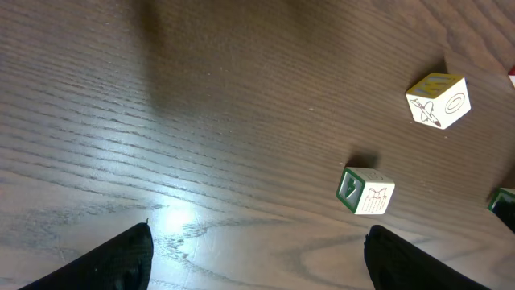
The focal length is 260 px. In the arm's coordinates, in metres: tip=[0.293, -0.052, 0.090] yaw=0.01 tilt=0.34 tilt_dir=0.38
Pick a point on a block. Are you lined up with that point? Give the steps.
Block: at (437, 97)
Spot straight below the gripper: (213, 147)
Error right in the image ≈ 0.161 m
Error up in the image ≈ 0.035 m
Image right, in the arm's axes = (cos(yaw), sin(yaw)) = (cos(0.01), sin(0.01)) = (1.000, 0.010)
Image up, in the arm's axes = (-sin(yaw), cos(yaw)) = (-0.010, 1.000)
Move = error right × image right + error up × image up = 0.161 × (1.000, 0.010) + 0.035 × (-0.010, 1.000) = (0.161, 0.037) m
New position = tip + move = (0.293, -0.052) + (0.161, 0.037) = (0.454, -0.015) m
Length of the move = √(0.161² + 0.037²) = 0.165 m
Lined up (within 0.02 m)? 0.165 ≥ 0.02, so no
